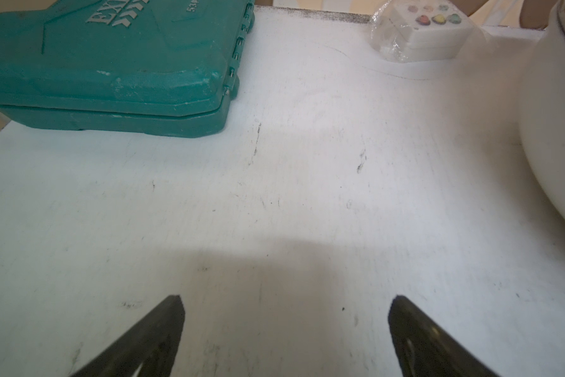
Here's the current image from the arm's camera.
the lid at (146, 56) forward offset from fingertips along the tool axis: 11.6 centimeters.
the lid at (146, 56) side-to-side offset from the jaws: 10.3 centimeters left.
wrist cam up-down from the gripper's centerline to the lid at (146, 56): 9.8 centimeters up.
